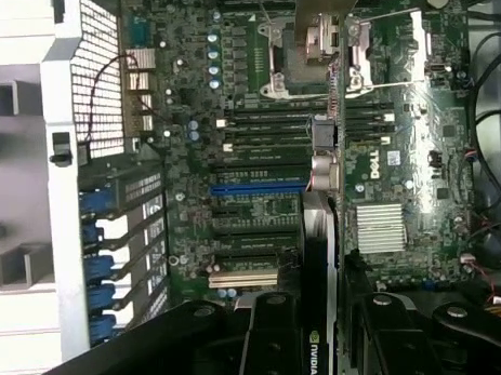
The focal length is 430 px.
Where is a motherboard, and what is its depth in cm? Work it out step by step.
Pixel: (229, 133)
Opposite edges: (142, 137), (464, 113)
Span in the image = sqrt((464 - 142)**2 + (137 - 113)**2) = 323 px
Actual span ~ 29.5 cm
Distance = focal length * actual span / span in the image = 430 * 29.5 / 323 = 39.3 cm
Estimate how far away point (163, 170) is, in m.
0.389
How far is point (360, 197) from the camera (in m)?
0.394
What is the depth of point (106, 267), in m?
0.270
